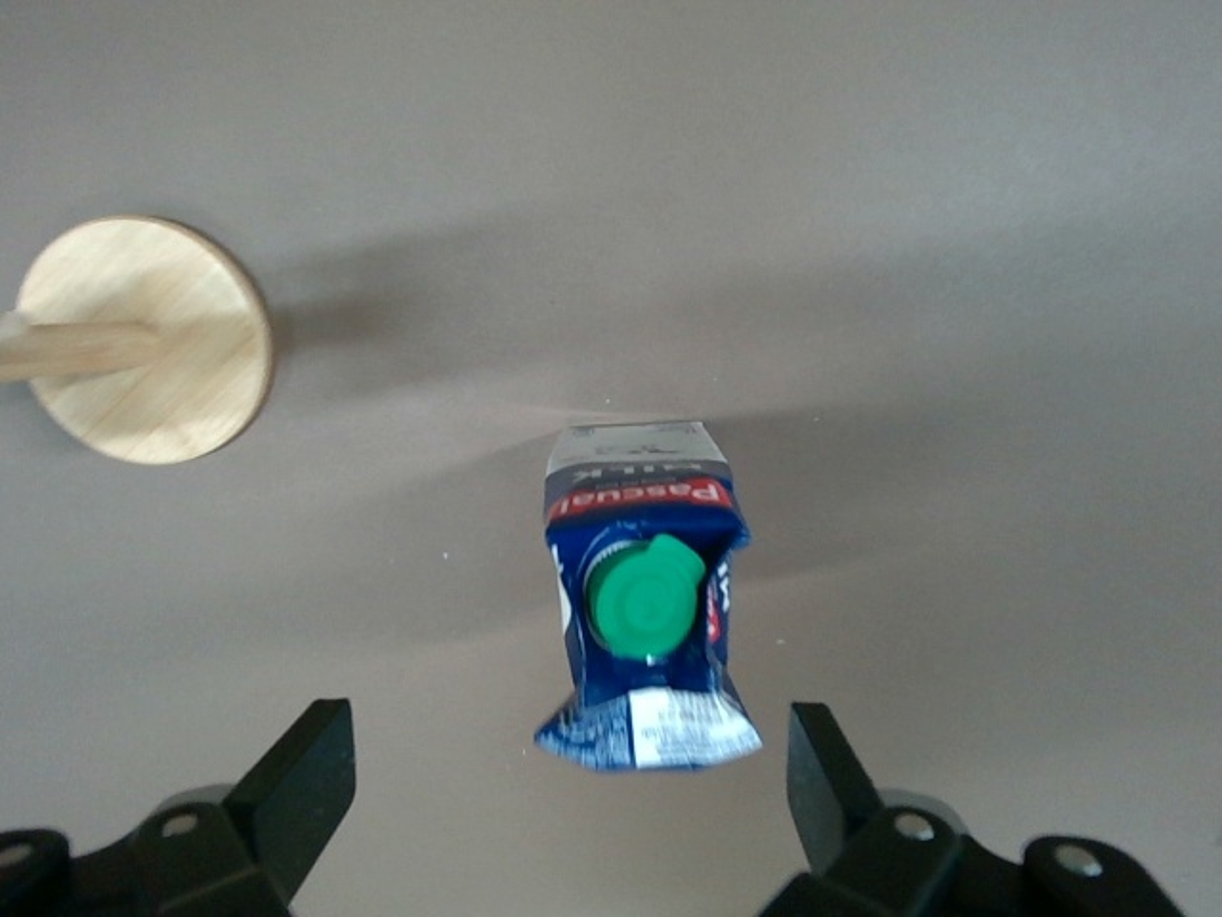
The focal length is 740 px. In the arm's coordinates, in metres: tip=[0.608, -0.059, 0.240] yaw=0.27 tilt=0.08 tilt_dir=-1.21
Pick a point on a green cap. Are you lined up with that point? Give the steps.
Green cap: at (642, 591)
Where the gripper would land: (579, 656)
Error right in the picture ≈ 0.018 m
Error up in the picture ≈ 0.021 m
Picture right, in the arm's axes = (cos(yaw), sin(yaw)) = (cos(0.27), sin(0.27)) = (0.964, 0.267)
Picture up, in the arm's axes = (-sin(yaw), cos(yaw)) = (-0.267, 0.964)
Move = error right * picture right + error up * picture up = 0.018 * (0.964, 0.267) + 0.021 * (-0.267, 0.964) = (0.012, 0.025) m
Target = tip + move = (0.608, -0.059) + (0.012, 0.025) = (0.620, -0.034) m
Length of the move = sqrt(0.012^2 + 0.025^2) = 0.028 m
Lined up (within 0.02 m)? 0.028 >= 0.02, so no
